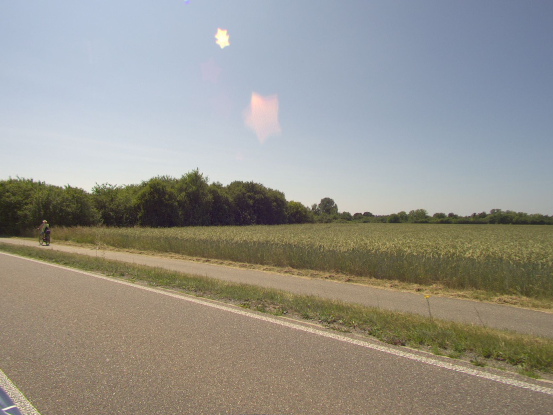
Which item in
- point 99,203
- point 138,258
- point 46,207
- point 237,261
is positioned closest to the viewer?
point 237,261

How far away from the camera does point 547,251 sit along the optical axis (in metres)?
10.1

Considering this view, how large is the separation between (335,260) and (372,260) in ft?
4.20

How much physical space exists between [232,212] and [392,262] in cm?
3752

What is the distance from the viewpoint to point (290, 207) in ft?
217

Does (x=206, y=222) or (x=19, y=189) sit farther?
(x=206, y=222)

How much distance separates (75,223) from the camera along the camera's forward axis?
3231 centimetres

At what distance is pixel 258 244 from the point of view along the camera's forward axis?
1472 centimetres

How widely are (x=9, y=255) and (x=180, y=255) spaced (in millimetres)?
7249

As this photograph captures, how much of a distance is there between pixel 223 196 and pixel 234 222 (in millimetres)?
3982

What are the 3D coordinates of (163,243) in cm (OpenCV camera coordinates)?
(-622, 191, 1862)

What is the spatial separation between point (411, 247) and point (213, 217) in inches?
1500

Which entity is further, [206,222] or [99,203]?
[206,222]

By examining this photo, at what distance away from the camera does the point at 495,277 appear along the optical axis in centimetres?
952

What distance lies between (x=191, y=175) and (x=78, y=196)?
14.0 metres

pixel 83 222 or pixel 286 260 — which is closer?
pixel 286 260

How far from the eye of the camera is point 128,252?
1869 centimetres

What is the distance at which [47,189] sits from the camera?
3285 cm

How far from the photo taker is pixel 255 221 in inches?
1930

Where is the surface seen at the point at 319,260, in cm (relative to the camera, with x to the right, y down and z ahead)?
(155, 186, 1264)

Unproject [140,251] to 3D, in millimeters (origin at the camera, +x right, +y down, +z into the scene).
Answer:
(-7988, 2516, 19799)

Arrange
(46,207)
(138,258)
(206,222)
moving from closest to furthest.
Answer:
(138,258) → (46,207) → (206,222)

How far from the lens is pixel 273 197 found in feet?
180
